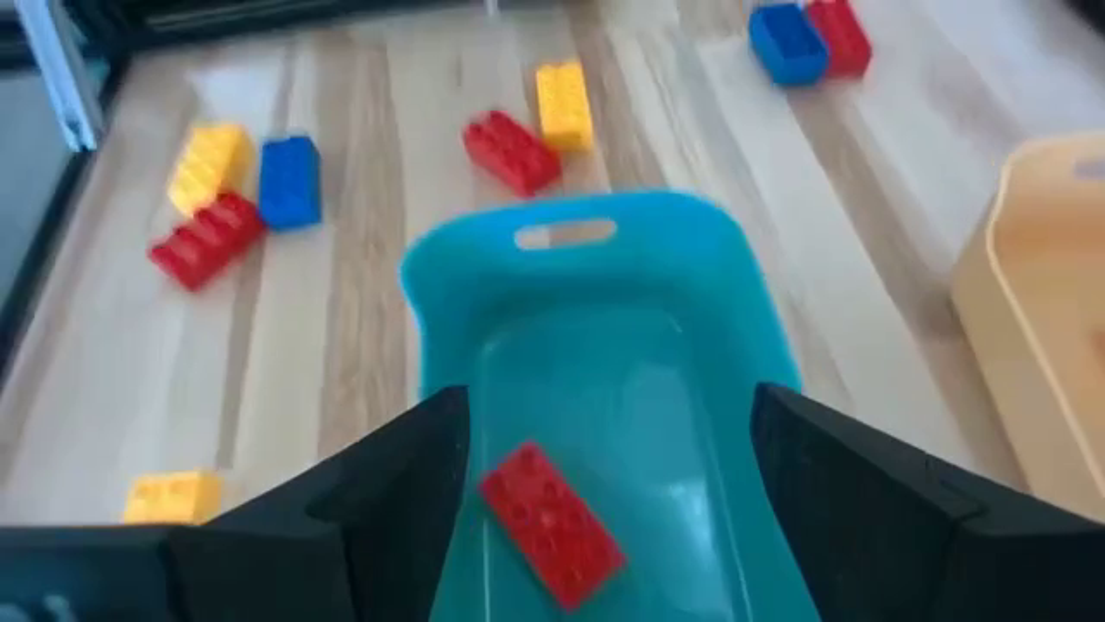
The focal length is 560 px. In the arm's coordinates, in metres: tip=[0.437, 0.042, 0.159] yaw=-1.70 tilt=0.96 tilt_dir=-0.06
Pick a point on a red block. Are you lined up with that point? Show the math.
Red block: at (558, 534)
Going straight down, the gripper lands at: (621, 550)
Error right in the picture ~ -0.025 m
Error up in the picture ~ 0.007 m
Picture right, in the arm's axes = (cos(yaw), sin(yaw)) = (cos(-1.70), sin(-1.70)) = (-0.129, -0.992)
Picture up, in the arm's axes = (-sin(yaw), cos(yaw)) = (0.992, -0.129)
Move = error right * picture right + error up * picture up = -0.025 * (-0.129, -0.992) + 0.007 * (0.992, -0.129) = (0.010, 0.024) m
Target = tip + move = (0.437, 0.042) + (0.010, 0.024) = (0.447, 0.066) m
Length of the move = sqrt(0.010**2 + 0.024**2) = 0.026 m
Lined up (within 0.02 m)? 0.026 >= 0.02, so no
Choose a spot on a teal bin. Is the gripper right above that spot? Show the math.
Teal bin: at (608, 339)
Going straight down, the gripper lands at: (621, 550)
Error right in the picture ~ -0.001 m
Error up in the picture ~ 0.105 m
Picture right, in the arm's axes = (cos(yaw), sin(yaw)) = (cos(-1.70), sin(-1.70)) = (-0.129, -0.992)
Picture up, in the arm's axes = (-sin(yaw), cos(yaw)) = (0.992, -0.129)
Move = error right * picture right + error up * picture up = -0.001 * (-0.129, -0.992) + 0.105 * (0.992, -0.129) = (0.104, -0.013) m
Target = tip + move = (0.437, 0.042) + (0.104, -0.013) = (0.541, 0.029) m
Length of the move = sqrt(0.104**2 + (-0.013)**2) = 0.105 m
Lined up (within 0.02 m)? 0.105 >= 0.02, so no
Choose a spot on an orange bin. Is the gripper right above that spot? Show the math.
Orange bin: at (1029, 270)
Going straight down, the gripper lands at: (621, 550)
Error right in the picture ~ 0.223 m
Error up in the picture ~ 0.136 m
Picture right, in the arm's axes = (cos(yaw), sin(yaw)) = (cos(-1.70), sin(-1.70)) = (-0.129, -0.992)
Picture up, in the arm's axes = (-sin(yaw), cos(yaw)) = (0.992, -0.129)
Move = error right * picture right + error up * picture up = 0.223 * (-0.129, -0.992) + 0.136 * (0.992, -0.129) = (0.106, -0.239) m
Target = tip + move = (0.437, 0.042) + (0.106, -0.239) = (0.543, -0.197) m
Length of the move = sqrt(0.106**2 + (-0.239)**2) = 0.261 m
Lined up (within 0.02 m)? 0.261 >= 0.02, so no
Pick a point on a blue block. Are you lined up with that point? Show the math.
Blue block: at (289, 196)
Going straight down, the gripper lands at: (621, 550)
Error right in the picture ~ -0.192 m
Error up in the picture ~ 0.204 m
Picture right, in the arm's axes = (cos(yaw), sin(yaw)) = (cos(-1.70), sin(-1.70)) = (-0.129, -0.992)
Picture up, in the arm's axes = (-sin(yaw), cos(yaw)) = (0.992, -0.129)
Move = error right * picture right + error up * picture up = -0.192 * (-0.129, -0.992) + 0.204 * (0.992, -0.129) = (0.227, 0.164) m
Target = tip + move = (0.437, 0.042) + (0.227, 0.164) = (0.664, 0.206) m
Length of the move = sqrt(0.227**2 + 0.164**2) = 0.280 m
Lined up (within 0.02 m)? 0.280 >= 0.02, so no
